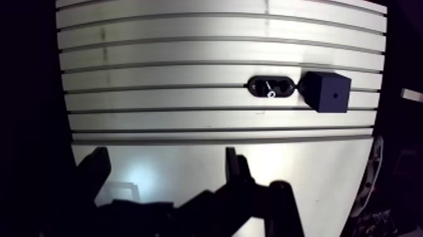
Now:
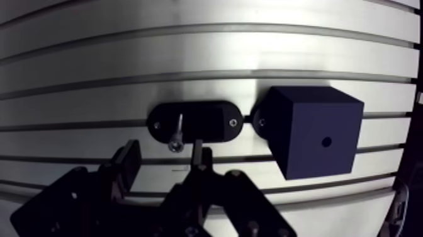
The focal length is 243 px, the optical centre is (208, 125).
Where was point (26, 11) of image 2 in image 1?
[169, 12]
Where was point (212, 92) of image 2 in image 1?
[280, 72]
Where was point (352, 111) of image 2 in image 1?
[346, 82]
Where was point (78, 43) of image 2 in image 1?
[208, 38]
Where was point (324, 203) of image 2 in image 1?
[332, 139]
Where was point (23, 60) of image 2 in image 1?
[164, 42]
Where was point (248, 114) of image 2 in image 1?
[297, 84]
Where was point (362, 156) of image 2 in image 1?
[352, 112]
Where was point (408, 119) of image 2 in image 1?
[378, 93]
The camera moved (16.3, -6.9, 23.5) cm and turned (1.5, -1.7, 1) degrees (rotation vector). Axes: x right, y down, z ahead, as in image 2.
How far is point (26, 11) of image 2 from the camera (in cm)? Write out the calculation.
Same point in image 1: (169, 12)
Lens distortion: too large to triangulate
Depth ≈ 21.6 cm
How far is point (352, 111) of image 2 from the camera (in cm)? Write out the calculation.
Same point in image 1: (346, 82)
Lens distortion: too large to triangulate
Depth ≈ 19.1 cm
